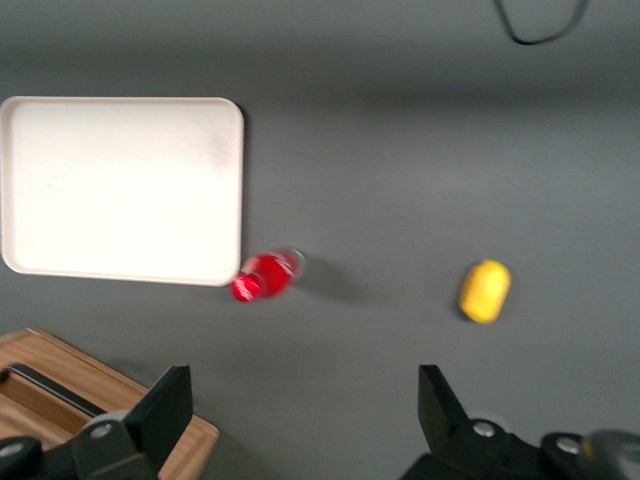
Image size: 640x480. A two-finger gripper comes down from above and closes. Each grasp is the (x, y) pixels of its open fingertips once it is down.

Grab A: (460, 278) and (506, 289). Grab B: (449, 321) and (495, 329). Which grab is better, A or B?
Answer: A

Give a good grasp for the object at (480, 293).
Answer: [[457, 281], [505, 296]]

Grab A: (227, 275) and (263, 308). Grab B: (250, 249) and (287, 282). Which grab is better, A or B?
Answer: A

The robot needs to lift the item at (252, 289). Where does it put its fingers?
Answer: [[254, 250], [264, 311]]

